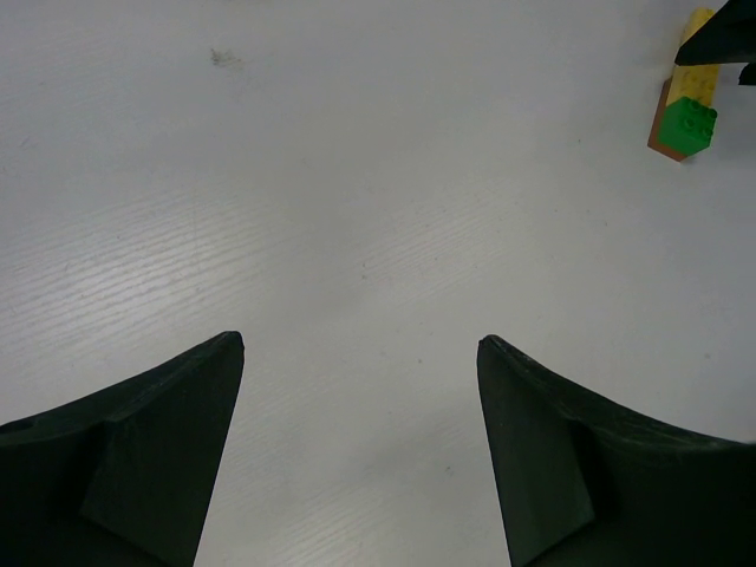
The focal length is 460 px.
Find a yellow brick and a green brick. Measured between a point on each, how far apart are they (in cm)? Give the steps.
Yellow brick: pixel (691, 82), depth ≈ 36.0 cm
Green brick: pixel (686, 129), depth ≈ 34.4 cm
Difference across the image ≈ 4.5 cm
Depth difference = 36.0 - 34.4 = 1.6 cm
Total distance = sqrt(difference across the image^2 + depth difference^2) = sqrt(4.5^2 + 1.6^2) = 4.8 cm
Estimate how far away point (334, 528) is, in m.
0.285
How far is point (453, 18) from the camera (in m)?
0.350
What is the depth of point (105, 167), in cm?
28.7
